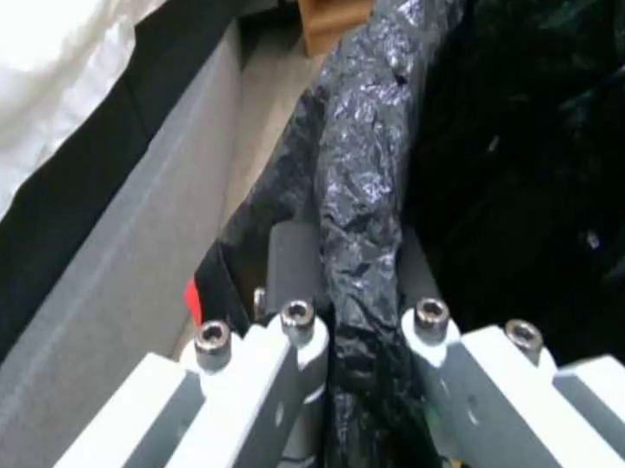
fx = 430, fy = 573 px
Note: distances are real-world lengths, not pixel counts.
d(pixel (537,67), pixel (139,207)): 0.47 metres
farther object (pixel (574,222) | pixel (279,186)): Pixel (574,222)
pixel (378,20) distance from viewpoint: 0.13 metres
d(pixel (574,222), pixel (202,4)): 0.74 metres
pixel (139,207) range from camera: 0.52 metres
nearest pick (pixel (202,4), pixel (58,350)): Pixel (58,350)
